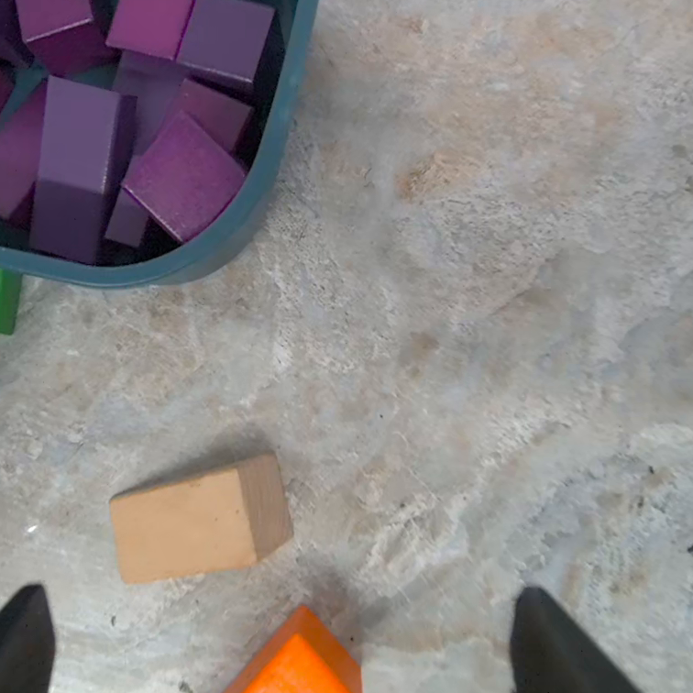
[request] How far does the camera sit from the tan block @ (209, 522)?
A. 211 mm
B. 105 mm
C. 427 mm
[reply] A
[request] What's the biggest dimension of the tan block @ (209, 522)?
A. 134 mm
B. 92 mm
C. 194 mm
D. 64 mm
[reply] D
